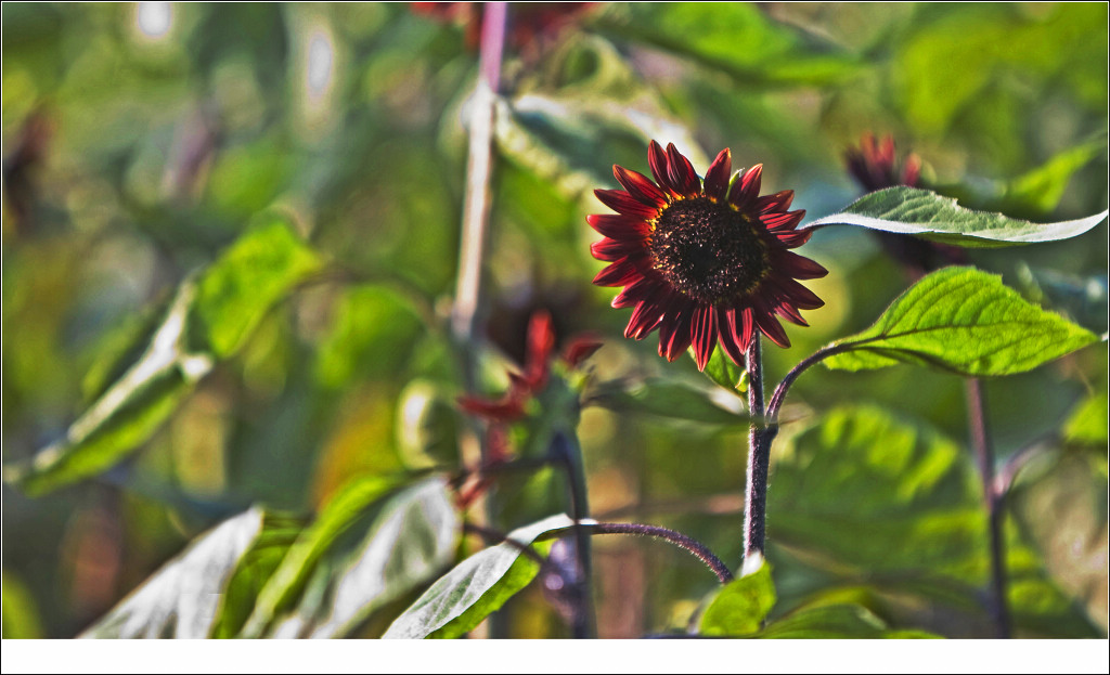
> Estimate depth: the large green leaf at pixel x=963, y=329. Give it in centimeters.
61.0
